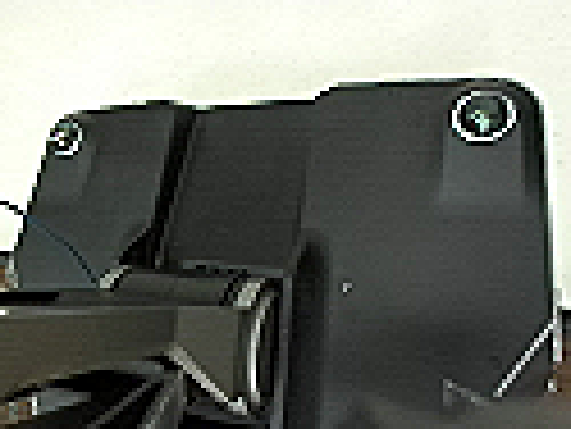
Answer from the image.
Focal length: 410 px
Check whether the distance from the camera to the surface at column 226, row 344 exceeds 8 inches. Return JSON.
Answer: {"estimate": true}
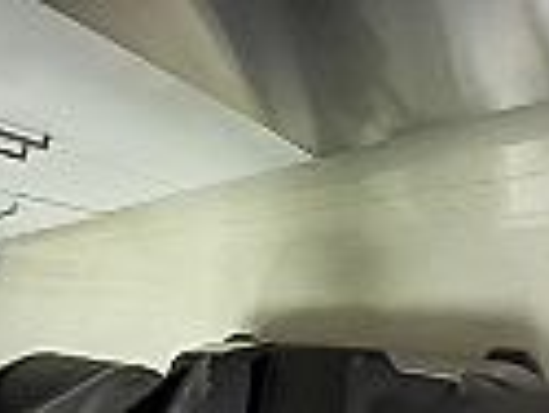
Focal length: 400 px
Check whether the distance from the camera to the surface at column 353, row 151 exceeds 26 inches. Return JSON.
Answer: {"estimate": true}
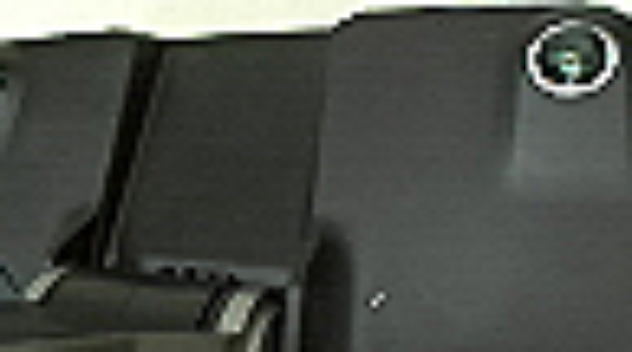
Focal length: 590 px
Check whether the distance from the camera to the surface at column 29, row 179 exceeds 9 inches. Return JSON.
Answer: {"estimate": true}
